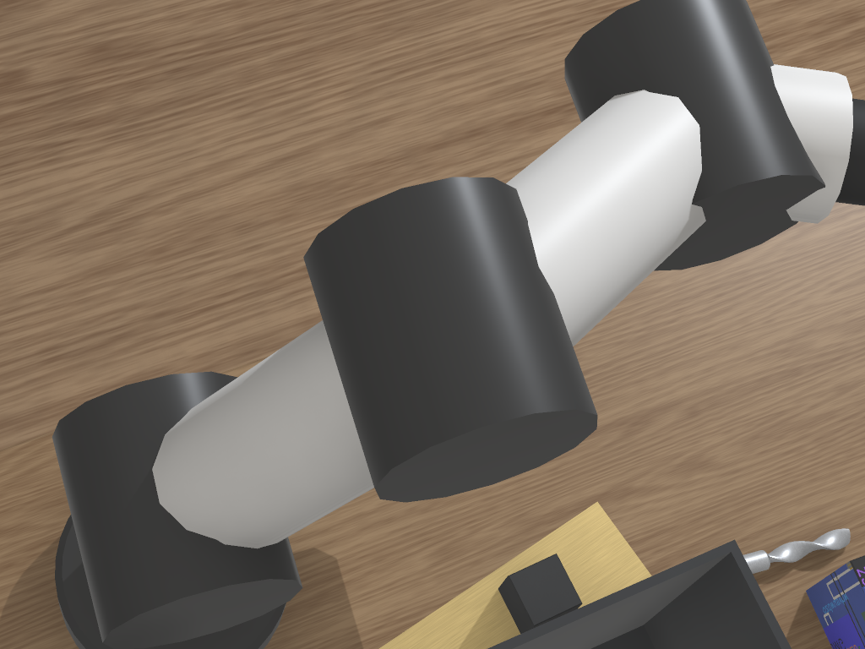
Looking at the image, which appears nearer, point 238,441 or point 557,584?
point 238,441

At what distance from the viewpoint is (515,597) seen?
968 millimetres

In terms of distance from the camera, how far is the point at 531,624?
95.9 centimetres

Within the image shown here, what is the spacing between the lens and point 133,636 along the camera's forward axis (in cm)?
82.1

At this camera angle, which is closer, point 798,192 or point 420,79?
point 798,192

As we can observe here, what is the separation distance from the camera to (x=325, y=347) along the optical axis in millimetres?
730

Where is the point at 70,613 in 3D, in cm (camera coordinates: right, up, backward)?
(-19.6, -15.6, -92.0)

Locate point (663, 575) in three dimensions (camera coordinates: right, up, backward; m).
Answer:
(0.113, -0.123, -0.834)

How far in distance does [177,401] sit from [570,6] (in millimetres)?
1436

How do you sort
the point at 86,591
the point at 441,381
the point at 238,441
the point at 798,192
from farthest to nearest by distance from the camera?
the point at 86,591, the point at 798,192, the point at 238,441, the point at 441,381

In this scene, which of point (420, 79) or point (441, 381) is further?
point (420, 79)

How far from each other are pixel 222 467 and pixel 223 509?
0.070 ft

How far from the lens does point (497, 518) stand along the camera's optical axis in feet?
3.323

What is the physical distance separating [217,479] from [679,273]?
1.394 feet

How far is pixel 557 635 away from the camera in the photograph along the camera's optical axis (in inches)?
33.23

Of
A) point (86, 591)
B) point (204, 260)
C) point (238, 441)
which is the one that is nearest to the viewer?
point (238, 441)

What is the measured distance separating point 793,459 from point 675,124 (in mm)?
334

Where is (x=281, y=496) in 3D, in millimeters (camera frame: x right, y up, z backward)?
(-67, -77, -761)

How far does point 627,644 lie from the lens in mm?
991

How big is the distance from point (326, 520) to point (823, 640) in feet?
0.997

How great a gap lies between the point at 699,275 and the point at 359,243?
0.443m

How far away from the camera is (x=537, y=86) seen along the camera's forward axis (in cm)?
209.7

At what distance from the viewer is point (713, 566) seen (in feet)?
2.857
